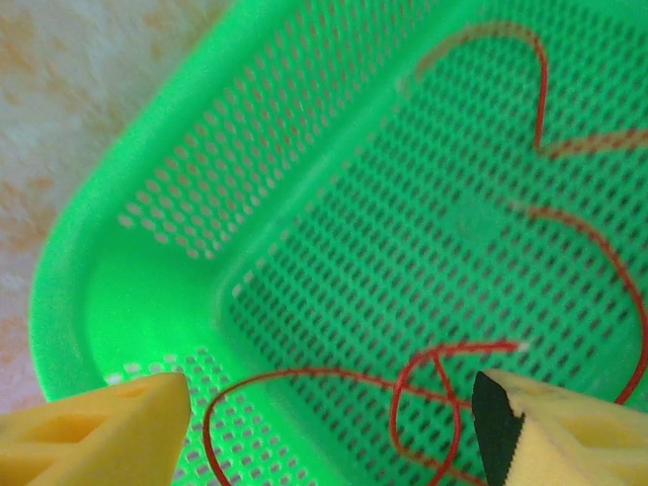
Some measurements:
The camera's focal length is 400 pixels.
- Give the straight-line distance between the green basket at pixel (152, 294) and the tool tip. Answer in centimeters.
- about 15.1 centimeters
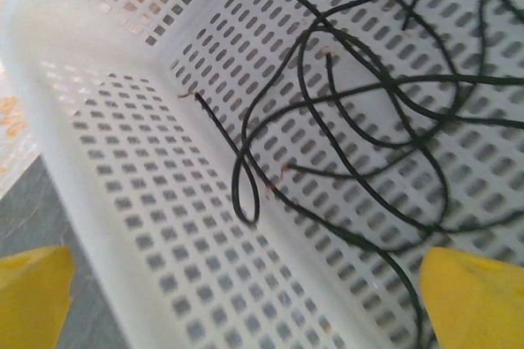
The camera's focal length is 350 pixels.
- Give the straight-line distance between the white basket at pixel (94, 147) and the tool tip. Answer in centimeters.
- about 11.4 centimeters
